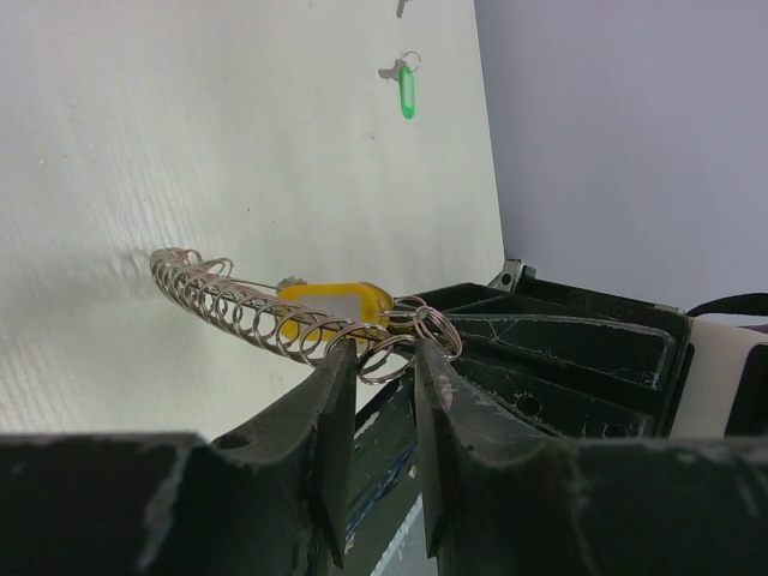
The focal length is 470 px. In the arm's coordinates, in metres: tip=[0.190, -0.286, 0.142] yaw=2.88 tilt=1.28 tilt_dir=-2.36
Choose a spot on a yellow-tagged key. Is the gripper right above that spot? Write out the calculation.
Yellow-tagged key: pixel (355, 300)
Spot straight below the gripper: (137, 344)
Gap right in the picture ≈ 0.019 m
Gap up in the picture ≈ 0.017 m
Picture right, in the arm's axes = (cos(yaw), sin(yaw)) = (cos(2.88), sin(2.88)) = (-0.966, 0.259)
Picture up, in the arm's axes = (-sin(yaw), cos(yaw)) = (-0.259, -0.966)
Move = gap right × picture right + gap up × picture up = 0.019 × (-0.966, 0.259) + 0.017 × (-0.259, -0.966) = (-0.023, -0.012) m
Goal = tip + move = (0.190, -0.286) + (-0.023, -0.012) = (0.167, -0.298) m
Distance to move = √((-0.023)² + (-0.012)²) = 0.026 m
Lined up (within 0.02 m)? 0.026 ≥ 0.02, so no
